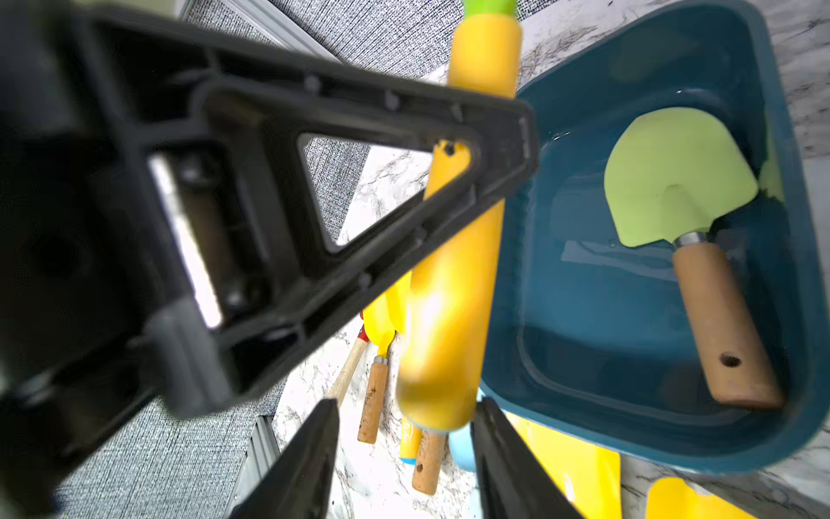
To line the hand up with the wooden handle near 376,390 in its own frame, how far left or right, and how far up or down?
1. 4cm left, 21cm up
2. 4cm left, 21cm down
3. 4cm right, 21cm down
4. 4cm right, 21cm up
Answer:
2. 4cm left, 21cm down
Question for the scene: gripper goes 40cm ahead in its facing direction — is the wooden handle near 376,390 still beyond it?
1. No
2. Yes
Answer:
1. No
